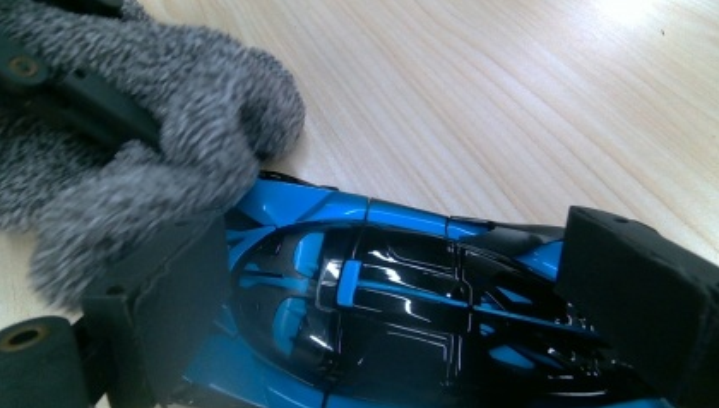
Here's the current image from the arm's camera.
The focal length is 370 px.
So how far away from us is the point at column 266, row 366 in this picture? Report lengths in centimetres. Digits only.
8.8
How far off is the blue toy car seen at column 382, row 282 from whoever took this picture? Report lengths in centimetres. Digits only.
9.3
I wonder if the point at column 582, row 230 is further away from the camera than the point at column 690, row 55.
Nope.
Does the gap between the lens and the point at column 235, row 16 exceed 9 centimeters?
Yep.
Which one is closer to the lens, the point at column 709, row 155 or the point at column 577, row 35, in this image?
point at column 709, row 155
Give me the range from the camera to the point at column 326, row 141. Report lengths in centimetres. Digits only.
15.3
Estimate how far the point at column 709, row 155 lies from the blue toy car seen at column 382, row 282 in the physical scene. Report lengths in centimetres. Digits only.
16.4
